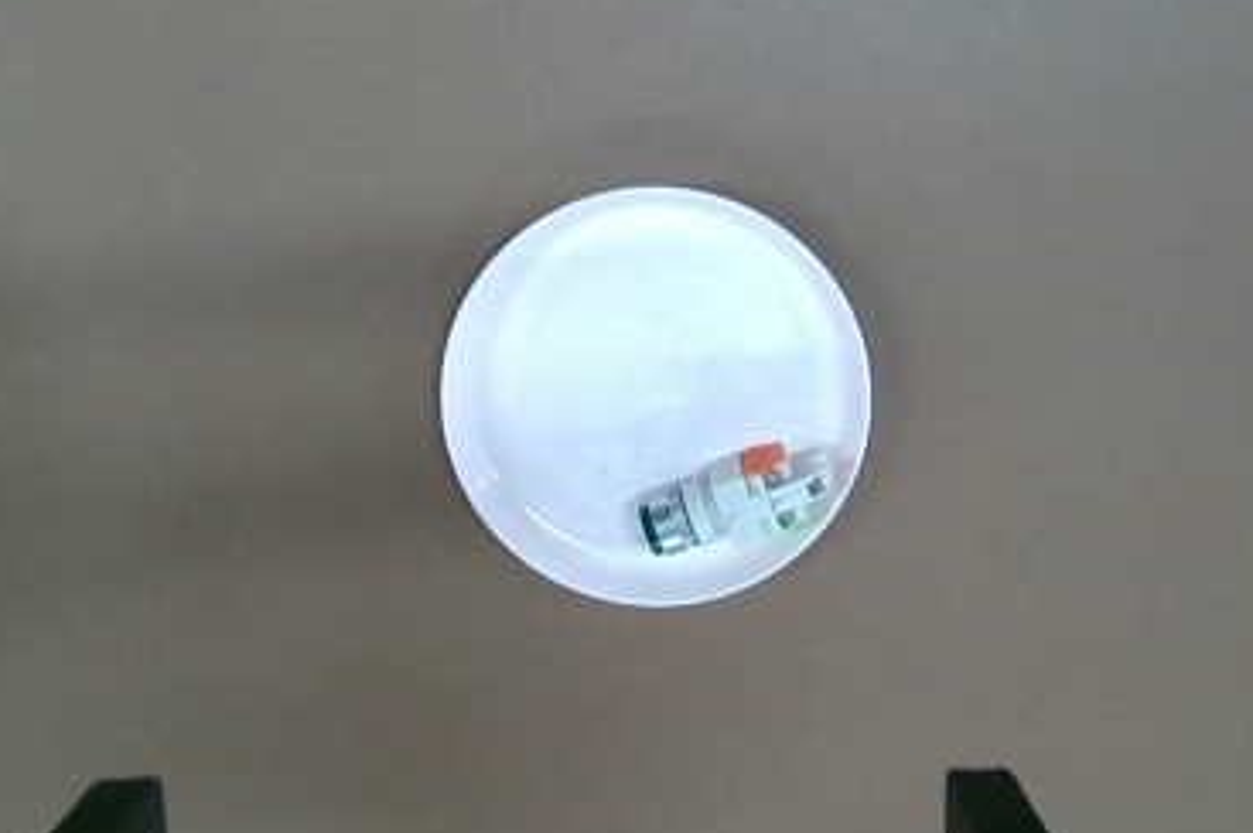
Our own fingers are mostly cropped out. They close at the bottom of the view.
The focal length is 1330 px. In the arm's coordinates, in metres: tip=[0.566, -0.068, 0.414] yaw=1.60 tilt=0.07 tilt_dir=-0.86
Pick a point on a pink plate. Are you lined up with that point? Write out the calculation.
Pink plate: at (636, 346)
Going straight down, the gripper lands at: (663, 299)
Gap right in the image ≈ -0.012 m
Gap up in the image ≈ -0.021 m
Image right, in the arm's axes = (cos(yaw), sin(yaw)) = (cos(1.60), sin(1.60)) = (-0.029, 1.000)
Image up, in the arm's axes = (-sin(yaw), cos(yaw)) = (-1.000, -0.029)
Move = gap right · image right + gap up · image up = -0.012 · (-0.029, 1.000) + (-0.021) · (-1.000, -0.029) = (0.021, -0.011) m
Target = tip + move = (0.566, -0.068) + (0.021, -0.011) = (0.587, -0.079) m
Distance to move = √(0.021² + (-0.011)²) = 0.024 m
Lined up (within 0.02 m)? 0.024 ≥ 0.02, so no
